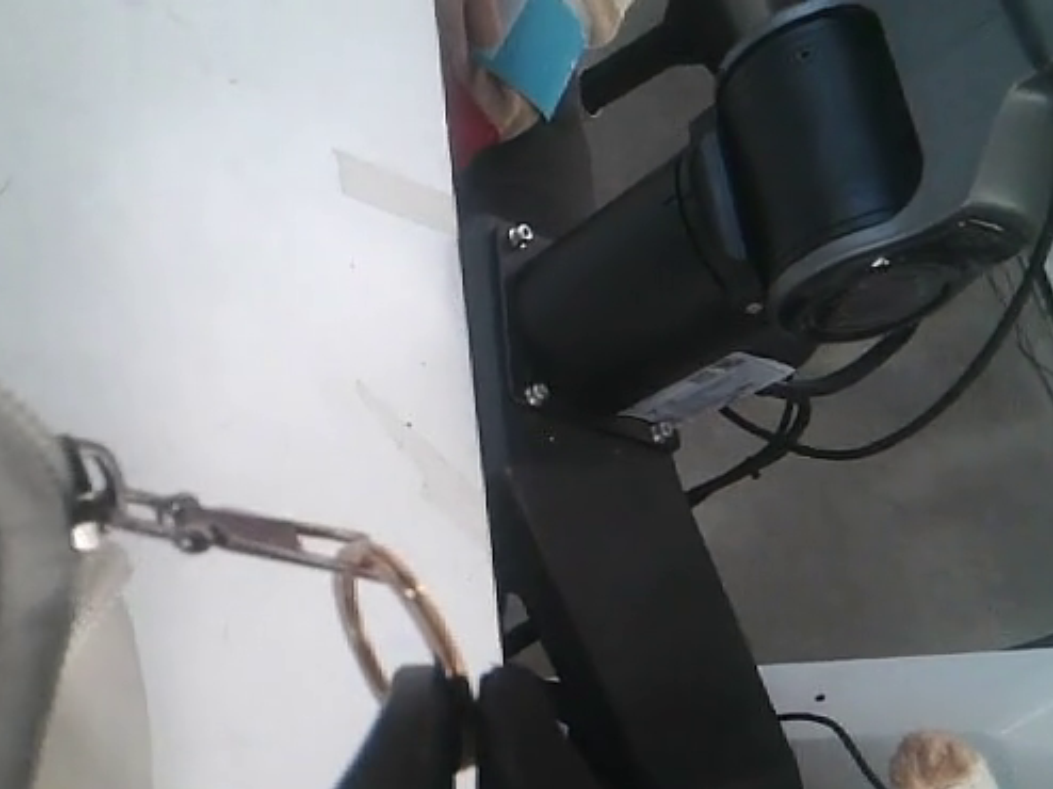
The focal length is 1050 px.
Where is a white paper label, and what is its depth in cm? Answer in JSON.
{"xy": [738, 374], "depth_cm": 41.6}
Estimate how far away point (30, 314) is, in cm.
30.6
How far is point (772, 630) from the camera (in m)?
2.038
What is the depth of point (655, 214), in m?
0.375
